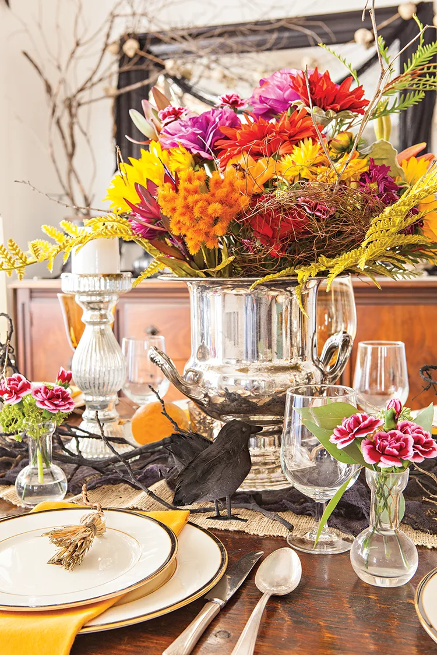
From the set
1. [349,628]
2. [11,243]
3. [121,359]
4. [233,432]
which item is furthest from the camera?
[121,359]

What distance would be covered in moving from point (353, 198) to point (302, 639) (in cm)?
46

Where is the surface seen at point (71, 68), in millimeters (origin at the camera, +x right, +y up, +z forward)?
(-661, 1163, 2869)

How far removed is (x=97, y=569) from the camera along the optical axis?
54cm

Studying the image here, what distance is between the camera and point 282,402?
2.60ft

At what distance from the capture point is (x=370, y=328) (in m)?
2.30

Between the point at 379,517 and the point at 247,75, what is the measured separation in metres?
2.46

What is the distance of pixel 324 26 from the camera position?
2605mm

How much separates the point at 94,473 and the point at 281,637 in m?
0.42

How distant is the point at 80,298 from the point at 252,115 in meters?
0.39

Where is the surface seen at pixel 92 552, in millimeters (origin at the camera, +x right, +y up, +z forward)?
(-112, -201, 569)

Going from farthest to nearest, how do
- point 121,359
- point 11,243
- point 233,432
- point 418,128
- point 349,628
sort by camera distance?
point 418,128
point 121,359
point 11,243
point 233,432
point 349,628

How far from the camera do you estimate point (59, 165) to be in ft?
9.62

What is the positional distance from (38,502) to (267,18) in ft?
8.04

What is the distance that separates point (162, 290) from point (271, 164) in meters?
1.72

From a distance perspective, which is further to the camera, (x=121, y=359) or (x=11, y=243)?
(x=121, y=359)

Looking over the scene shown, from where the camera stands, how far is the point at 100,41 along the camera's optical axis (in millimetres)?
2822

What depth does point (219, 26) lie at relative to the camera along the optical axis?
2.69 meters

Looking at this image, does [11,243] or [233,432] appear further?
[11,243]

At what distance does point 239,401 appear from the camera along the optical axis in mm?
793

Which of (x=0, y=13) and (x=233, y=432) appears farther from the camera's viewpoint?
(x=0, y=13)

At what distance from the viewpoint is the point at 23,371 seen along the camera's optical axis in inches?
104

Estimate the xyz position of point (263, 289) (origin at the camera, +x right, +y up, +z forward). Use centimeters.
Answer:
(5, 5, 79)
